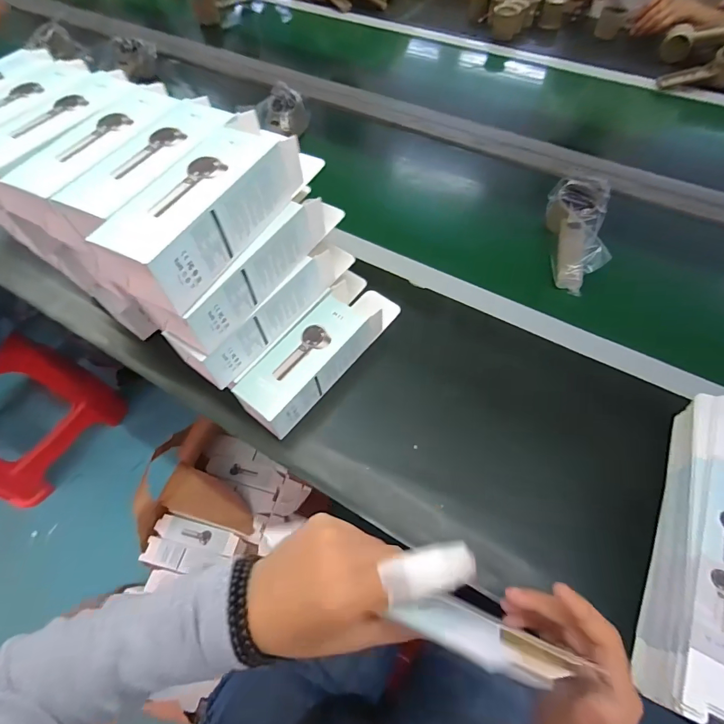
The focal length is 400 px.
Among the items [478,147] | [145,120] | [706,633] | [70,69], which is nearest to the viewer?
[706,633]

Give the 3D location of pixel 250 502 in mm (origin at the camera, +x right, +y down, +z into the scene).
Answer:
(-306, 387, 1097)

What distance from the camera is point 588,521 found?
44.5 centimetres

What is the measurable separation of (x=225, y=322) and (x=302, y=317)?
4.51 inches

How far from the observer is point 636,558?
1.292 ft

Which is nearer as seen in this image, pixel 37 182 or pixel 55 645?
pixel 55 645

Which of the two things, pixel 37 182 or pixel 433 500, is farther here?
pixel 433 500

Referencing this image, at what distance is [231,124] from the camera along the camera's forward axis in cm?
36.7

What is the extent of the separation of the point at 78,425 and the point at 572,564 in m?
1.270

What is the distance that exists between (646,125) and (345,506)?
4.021ft

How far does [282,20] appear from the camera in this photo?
1.367m

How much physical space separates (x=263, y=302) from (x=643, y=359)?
48.3cm

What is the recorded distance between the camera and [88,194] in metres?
0.312

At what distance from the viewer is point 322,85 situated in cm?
90.4

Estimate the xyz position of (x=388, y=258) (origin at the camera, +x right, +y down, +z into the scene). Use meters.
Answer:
(0.040, -0.154, 0.594)

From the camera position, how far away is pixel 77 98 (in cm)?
38.8

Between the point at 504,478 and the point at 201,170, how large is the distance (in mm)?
486

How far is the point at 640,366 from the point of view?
20.52 inches

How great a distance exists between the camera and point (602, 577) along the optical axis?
0.413 metres

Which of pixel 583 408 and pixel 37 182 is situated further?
pixel 583 408

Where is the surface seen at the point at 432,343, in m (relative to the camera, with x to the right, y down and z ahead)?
(0.096, -0.026, 0.543)

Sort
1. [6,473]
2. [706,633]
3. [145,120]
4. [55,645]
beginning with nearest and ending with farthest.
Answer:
[55,645] → [706,633] → [145,120] → [6,473]

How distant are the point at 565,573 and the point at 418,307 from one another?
1.173 ft
